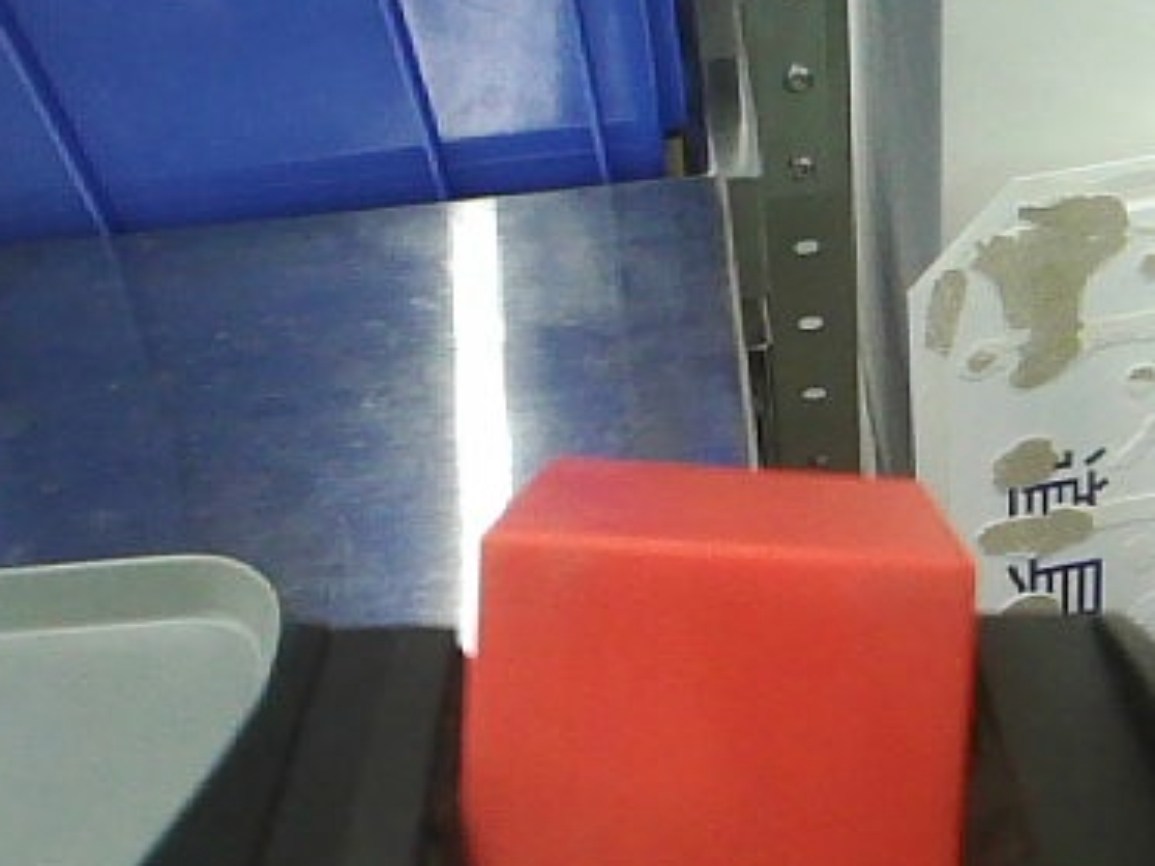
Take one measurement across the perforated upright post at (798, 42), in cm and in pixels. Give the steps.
Actual span ≈ 5.0 cm
Endpoints: (743, 45), (849, 41)
Apparent span = √((849 − 743)² + (45 − 41)²) = 106 px
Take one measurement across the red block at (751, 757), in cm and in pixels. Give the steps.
Actual span ≈ 3.2 cm
Endpoints: (459, 741), (968, 770)
Apparent span = √((968 − 459)² + (770 − 741)²) = 510 px
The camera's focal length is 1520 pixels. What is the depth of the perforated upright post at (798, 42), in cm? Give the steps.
Distance = focal length × actual span / apparent span = 1520 × 5.0 / 106 = 71.7 cm
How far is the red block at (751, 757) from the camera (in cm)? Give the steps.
Distance = focal length × actual span / apparent span = 1520 × 3.2 / 510 = 9.5 cm
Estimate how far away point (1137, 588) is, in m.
1.056
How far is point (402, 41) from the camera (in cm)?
55.3
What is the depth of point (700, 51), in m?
0.687
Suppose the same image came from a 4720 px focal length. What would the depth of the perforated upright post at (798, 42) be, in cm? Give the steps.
Distance = focal length × actual span / apparent span = 4720 × 5.0 / 106 = 222.6 cm
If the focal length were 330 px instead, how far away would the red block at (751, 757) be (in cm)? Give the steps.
Distance = focal length × actual span / apparent span = 330 × 3.2 / 510 = 2.1 cm
